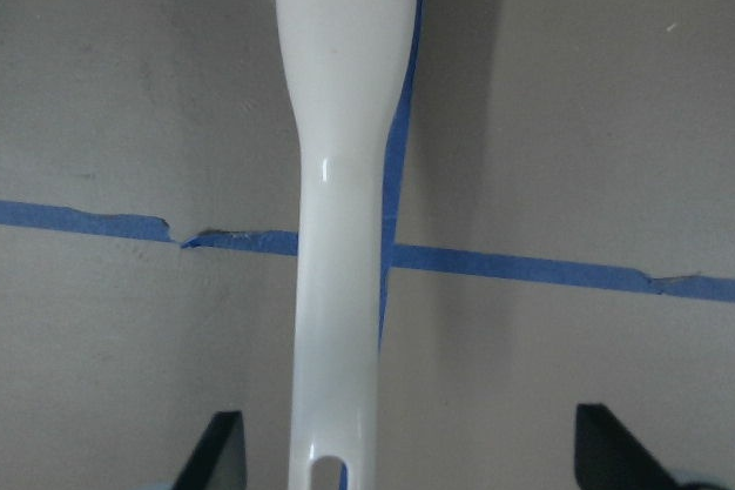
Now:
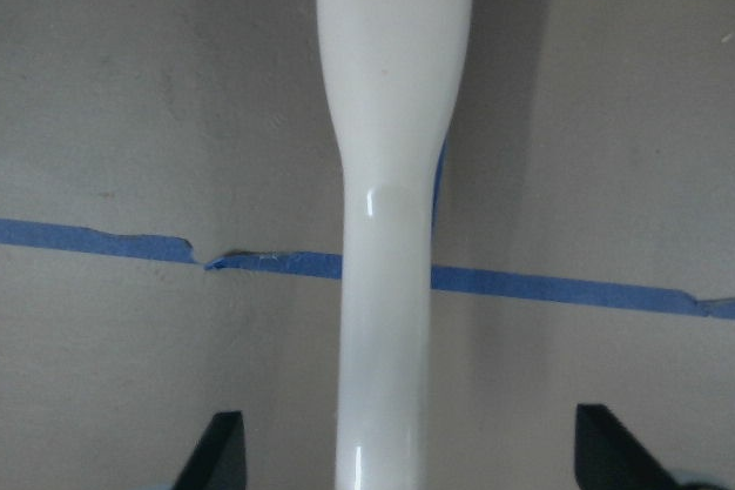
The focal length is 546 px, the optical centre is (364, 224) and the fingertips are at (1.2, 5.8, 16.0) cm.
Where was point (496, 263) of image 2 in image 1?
[458, 243]
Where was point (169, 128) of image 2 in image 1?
[147, 112]
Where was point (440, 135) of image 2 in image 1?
[391, 114]
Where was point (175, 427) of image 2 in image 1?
[154, 402]
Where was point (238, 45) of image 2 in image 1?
[212, 34]
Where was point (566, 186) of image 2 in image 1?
[523, 168]
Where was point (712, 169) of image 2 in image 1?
[661, 152]
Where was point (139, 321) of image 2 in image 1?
[118, 298]
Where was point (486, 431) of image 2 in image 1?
[452, 406]
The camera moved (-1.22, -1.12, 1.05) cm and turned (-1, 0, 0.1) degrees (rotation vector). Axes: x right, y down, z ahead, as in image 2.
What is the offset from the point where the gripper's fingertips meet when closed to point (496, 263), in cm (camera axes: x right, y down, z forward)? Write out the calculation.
Same point in image 1: (458, 243)
Lens distortion: small
Corrected for the turn = (458, 243) rotated by (1, 0, -0.1) degrees = (458, 233)
Parallax in x = 458 - 496 = -38 px
Pixels from centre = 458 - 364 = 94 px
Depth = (focal length * move right - pixels from centre * move ahead) / parallax = (546 * (-1.22) - 94 * 1.05) / (-38) = (-666.12 - 98.7) / (-38) = -764.82 / (-38) = 20.1 cm
Right of the camera = (x - centre x) * depth / focal length = (496 - 364) * 20.1 / 546 = 4.9 cm
Down from the camera = (y - centre y) * depth / focal length = (263 - 224) * 20.1 / 546 = 1.4 cm
Offset = (right, down, depth) - fingertips = (4.9, 1.4, 20.1) - (1.2, 5.8, 16.0) = (3.7, -4.4, 4.1) cm
Is that point where the fingertips would close? no
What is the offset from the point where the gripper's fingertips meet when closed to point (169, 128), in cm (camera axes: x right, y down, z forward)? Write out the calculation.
Same point in image 1: (147, 112)
Lens distortion: small
Corrected for the turn = (147, 112) rotated by (1, 0, -0.1) degrees = (146, 102)
Parallax in y = 102 - 128 = -26 px
Pixels from centre = 102 - 224 = -122 px
Depth = (focal length * move down - pixels from centre * move ahead) / parallax = (546 * (-1.12) - (-122) * 1.05) / (-26) = (-611.52 - (-128.1)) / (-26) = -483.42 / (-26) = 18.6 cm
Right of the camera = (x - centre x) * depth / focal length = (169 - 364) * 18.6 / 546 = -6.6 cm
Down from the camera = (y - centre y) * depth / focal length = (128 - 224) * 18.6 / 546 = -3.3 cm
Offset = (right, down, depth) - fingertips = (-6.6, -3.3, 18.6) - (1.2, 5.8, 16.0) = (-7.8, -9.1, 2.6) cm
Is that point where the fingertips would close? no
